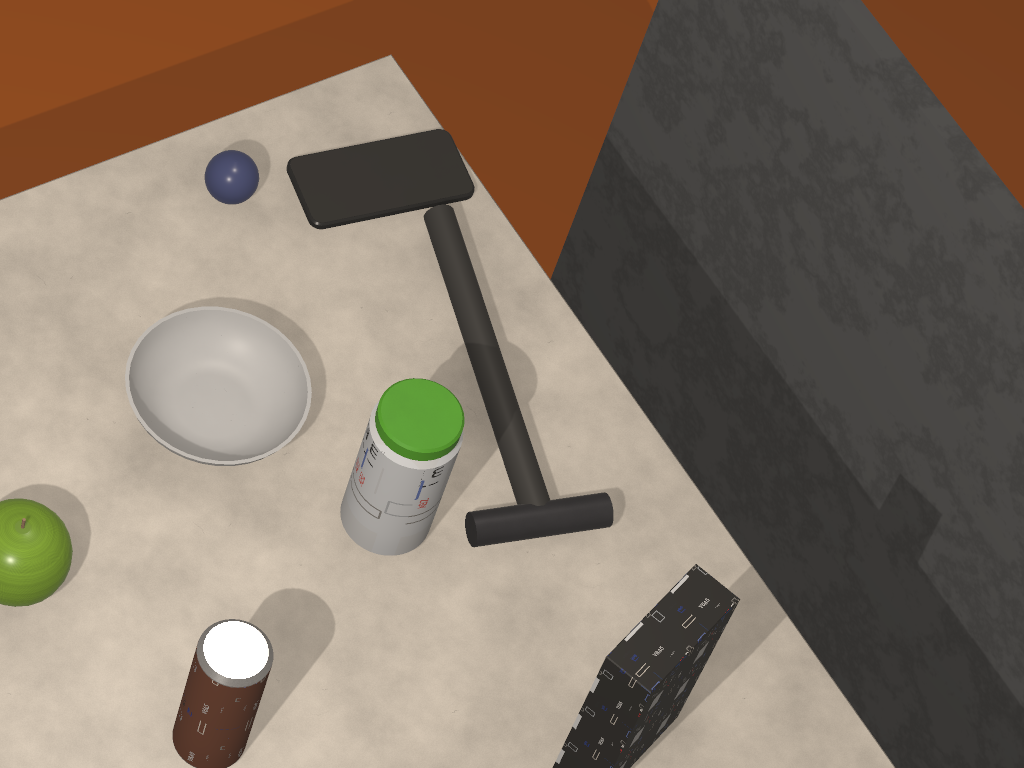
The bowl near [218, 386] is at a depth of 2.72 m.
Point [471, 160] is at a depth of 3.67 m.
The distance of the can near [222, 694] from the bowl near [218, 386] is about 0.34 m.
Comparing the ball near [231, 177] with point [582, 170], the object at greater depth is point [582, 170].
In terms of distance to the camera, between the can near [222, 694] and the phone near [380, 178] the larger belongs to the phone.
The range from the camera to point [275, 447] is 2.67 m.
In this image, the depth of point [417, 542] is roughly 2.66 m.
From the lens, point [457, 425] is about 2.57 m away.
